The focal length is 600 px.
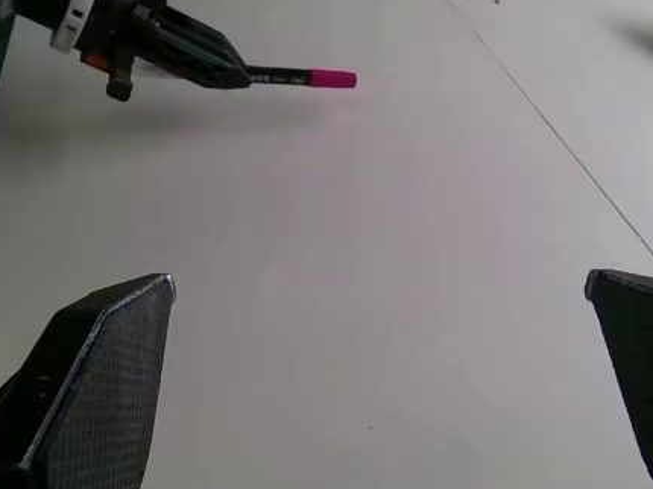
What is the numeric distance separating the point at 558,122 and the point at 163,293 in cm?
41.6

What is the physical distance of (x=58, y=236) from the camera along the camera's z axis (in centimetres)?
31.4

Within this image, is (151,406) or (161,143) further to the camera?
(161,143)

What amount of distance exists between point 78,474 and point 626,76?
0.556 meters

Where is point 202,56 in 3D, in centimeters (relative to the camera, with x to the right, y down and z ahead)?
(-7.5, -11.3, 35.9)

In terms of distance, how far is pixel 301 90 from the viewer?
438mm

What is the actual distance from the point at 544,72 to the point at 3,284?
43.5cm

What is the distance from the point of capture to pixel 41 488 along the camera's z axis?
5.7 cm

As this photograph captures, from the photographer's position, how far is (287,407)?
0.255 meters

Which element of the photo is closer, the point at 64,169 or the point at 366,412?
the point at 366,412

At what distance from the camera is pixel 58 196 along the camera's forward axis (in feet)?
1.094

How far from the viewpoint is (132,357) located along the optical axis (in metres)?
0.081

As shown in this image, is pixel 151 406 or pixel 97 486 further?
pixel 151 406

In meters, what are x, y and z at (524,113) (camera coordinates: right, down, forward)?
(0.146, -0.097, 0.455)

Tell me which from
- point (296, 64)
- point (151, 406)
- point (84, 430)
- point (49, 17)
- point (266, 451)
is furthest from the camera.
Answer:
point (296, 64)

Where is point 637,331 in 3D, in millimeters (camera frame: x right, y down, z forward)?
(46, 13, 91)

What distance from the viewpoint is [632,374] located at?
91 mm

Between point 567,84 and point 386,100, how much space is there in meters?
0.160

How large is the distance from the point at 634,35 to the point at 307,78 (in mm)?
353

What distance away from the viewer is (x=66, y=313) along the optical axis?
7.6cm

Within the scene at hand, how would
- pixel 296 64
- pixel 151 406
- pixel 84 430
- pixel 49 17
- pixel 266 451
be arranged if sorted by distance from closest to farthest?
pixel 84 430 < pixel 151 406 < pixel 266 451 < pixel 49 17 < pixel 296 64

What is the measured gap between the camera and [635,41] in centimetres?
57.0

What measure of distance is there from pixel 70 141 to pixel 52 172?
30 millimetres
